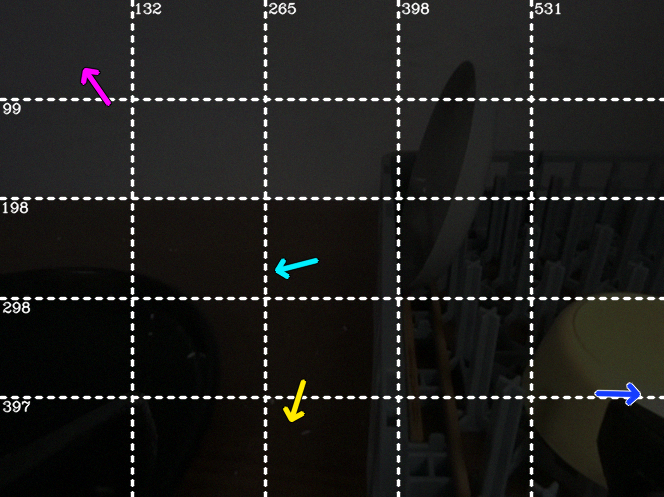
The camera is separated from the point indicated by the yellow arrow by 310 mm.
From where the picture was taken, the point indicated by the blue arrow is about 186 mm away.
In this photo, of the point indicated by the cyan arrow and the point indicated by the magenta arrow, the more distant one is the point indicated by the magenta arrow.
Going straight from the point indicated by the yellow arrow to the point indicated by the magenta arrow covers 518 mm.
